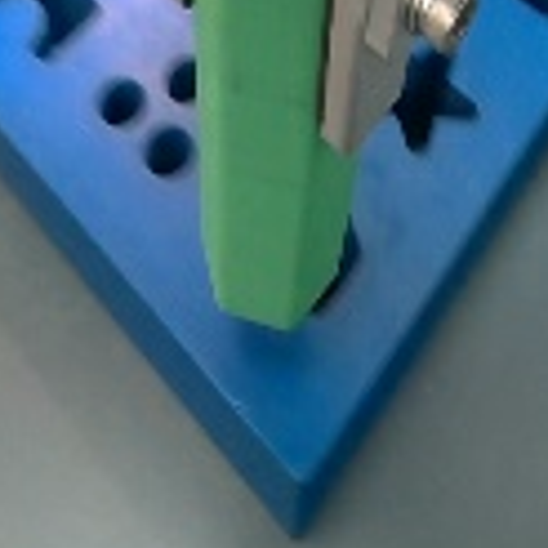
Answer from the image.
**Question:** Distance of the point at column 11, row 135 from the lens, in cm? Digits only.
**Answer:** 25.4

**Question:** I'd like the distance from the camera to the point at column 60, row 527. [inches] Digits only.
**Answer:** 9.9

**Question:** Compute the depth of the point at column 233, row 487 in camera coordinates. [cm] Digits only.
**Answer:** 25.7

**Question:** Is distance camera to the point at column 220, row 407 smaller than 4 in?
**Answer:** No

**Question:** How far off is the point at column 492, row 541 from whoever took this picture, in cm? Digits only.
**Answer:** 25.2

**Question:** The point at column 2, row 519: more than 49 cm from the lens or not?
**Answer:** No

